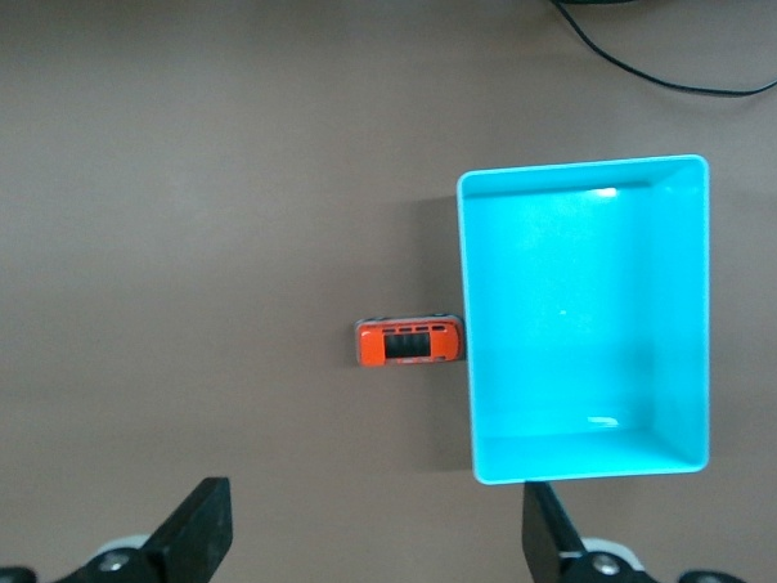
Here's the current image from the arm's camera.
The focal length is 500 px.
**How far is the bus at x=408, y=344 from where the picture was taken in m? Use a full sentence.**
The bus at x=408, y=344 lies at roughly 0.550 m from the camera.

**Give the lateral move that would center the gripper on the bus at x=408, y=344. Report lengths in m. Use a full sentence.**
To line the gripper up with the bus at x=408, y=344, it needs to move 0.008 m to the right.

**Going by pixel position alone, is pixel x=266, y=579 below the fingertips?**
Yes.

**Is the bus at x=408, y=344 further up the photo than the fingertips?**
Yes.

